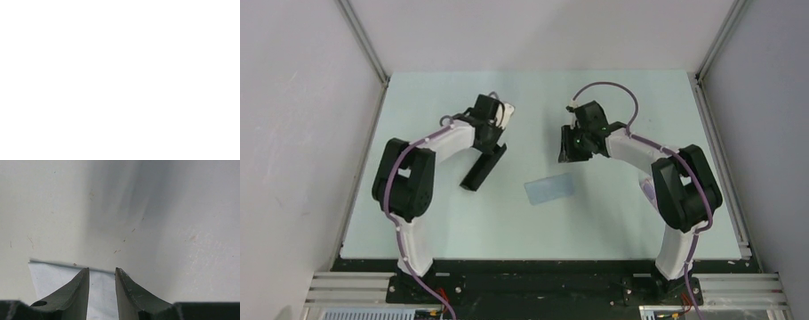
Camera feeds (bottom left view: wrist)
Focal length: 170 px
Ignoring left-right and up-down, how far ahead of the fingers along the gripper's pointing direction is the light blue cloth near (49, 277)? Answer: 1.6 inches
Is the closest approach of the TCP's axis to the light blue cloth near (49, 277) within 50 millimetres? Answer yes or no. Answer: no
